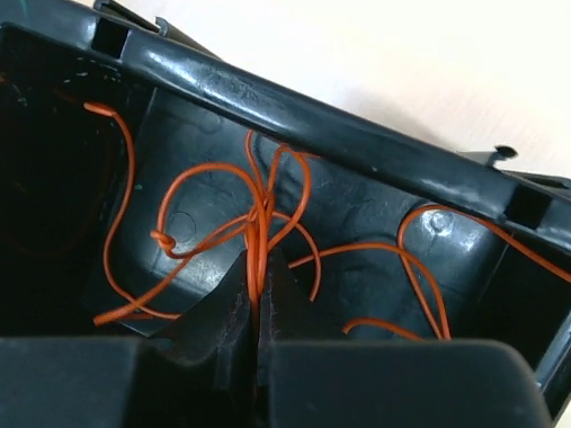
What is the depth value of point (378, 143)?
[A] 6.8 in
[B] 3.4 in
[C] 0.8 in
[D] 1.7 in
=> [B] 3.4 in
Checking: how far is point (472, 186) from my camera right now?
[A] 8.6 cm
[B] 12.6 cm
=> [A] 8.6 cm
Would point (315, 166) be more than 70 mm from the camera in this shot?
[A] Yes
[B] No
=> [A] Yes
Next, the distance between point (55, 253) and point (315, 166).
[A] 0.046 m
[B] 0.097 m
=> [B] 0.097 m
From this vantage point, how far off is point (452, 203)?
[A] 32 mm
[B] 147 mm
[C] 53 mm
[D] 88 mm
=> [D] 88 mm
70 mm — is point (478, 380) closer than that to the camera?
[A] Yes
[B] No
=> [A] Yes
